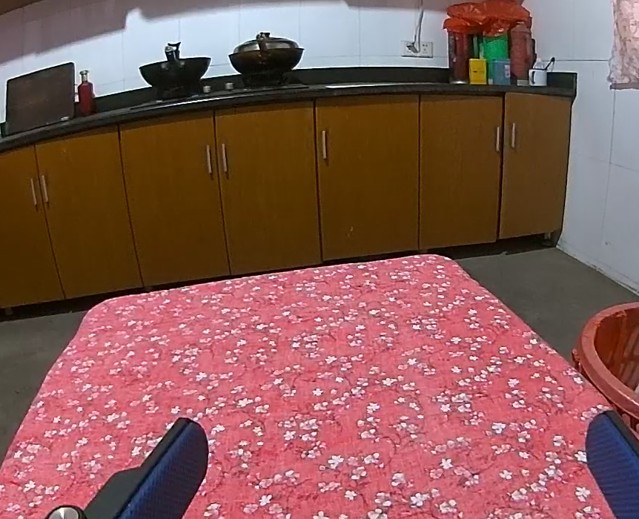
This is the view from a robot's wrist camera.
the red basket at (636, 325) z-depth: 48 centimeters.
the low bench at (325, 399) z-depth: 39 centimeters.
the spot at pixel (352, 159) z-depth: 176 centimeters.
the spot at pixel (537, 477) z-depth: 27 centimeters.
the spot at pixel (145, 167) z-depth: 165 centimeters.
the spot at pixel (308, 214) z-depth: 181 centimeters.
